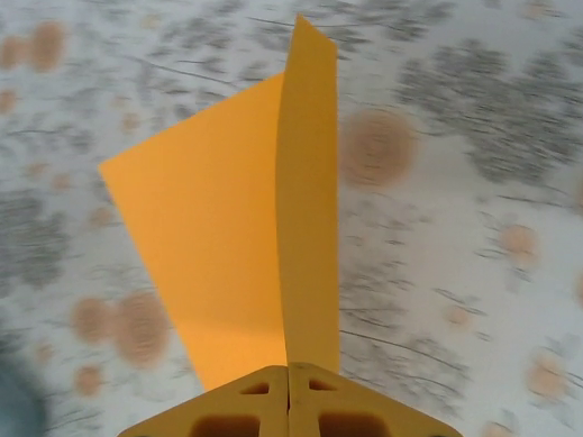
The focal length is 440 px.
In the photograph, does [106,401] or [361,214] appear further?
[106,401]

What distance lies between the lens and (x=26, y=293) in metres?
0.308

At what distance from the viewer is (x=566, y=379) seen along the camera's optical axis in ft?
0.593

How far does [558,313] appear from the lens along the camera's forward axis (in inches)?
7.25

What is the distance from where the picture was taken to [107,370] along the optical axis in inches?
10.77

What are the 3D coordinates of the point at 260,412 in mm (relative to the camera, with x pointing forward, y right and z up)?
(71, -5, -31)

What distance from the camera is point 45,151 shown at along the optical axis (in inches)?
12.36

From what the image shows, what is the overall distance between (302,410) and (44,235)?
29.4 centimetres

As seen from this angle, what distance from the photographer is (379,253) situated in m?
0.215

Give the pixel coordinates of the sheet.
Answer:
(229,251)

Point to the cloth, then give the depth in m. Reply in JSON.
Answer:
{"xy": [488, 182], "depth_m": 0.200}

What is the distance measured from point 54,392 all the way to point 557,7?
0.358m

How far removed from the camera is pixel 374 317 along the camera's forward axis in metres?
0.213

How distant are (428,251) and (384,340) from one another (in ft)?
0.156

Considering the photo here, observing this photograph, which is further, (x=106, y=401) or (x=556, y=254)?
(x=106, y=401)

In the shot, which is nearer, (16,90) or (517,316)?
(517,316)

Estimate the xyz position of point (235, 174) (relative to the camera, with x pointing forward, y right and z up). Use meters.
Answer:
(0.123, -0.016, 0.012)

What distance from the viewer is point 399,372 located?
0.206m

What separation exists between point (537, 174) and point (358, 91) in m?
0.092
